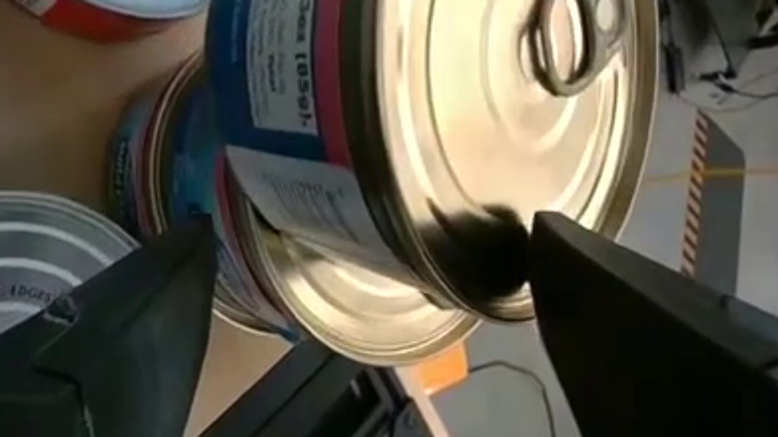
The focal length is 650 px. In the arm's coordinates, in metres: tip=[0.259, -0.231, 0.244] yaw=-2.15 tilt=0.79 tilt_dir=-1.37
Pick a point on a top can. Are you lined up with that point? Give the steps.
Top can: pixel (437, 62)
Spot straight below the gripper: (388, 247)
Offset right in the image ≈ -0.005 m, after correcting for the viewing angle (in raw pixels, the point is right of the landing spot)
Offset up in the image ≈ 0.026 m
Image right, in the arm's axes = (cos(yaw), sin(yaw)) = (cos(-2.15), sin(-2.15)) = (-0.547, -0.837)
Image up, in the arm's axes = (-sin(yaw), cos(yaw)) = (0.837, -0.547)
Move = offset right · image right + offset up · image up = -0.005 · (-0.547, -0.837) + 0.026 · (0.837, -0.547) = (0.024, -0.010) m
Target = tip + move = (0.259, -0.231) + (0.024, -0.010) = (0.283, -0.241) m
Length of the move = √(0.024² + (-0.010)²) = 0.026 m
Lined up (within 0.02 m)? 0.026 ≥ 0.02, so no
